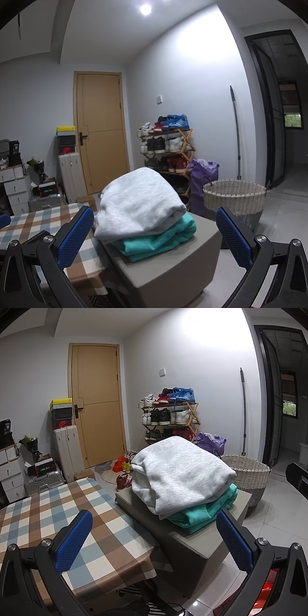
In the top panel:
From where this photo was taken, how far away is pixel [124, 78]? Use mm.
approximately 2564 mm
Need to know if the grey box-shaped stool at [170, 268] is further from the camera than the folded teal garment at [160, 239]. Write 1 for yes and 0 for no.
0
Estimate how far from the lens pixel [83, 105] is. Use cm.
approximately 214.2 cm
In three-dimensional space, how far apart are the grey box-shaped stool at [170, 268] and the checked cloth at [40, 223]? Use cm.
approximately 72.5 cm
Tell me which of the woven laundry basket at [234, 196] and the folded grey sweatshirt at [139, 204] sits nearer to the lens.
the folded grey sweatshirt
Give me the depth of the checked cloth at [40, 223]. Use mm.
approximately 552 mm
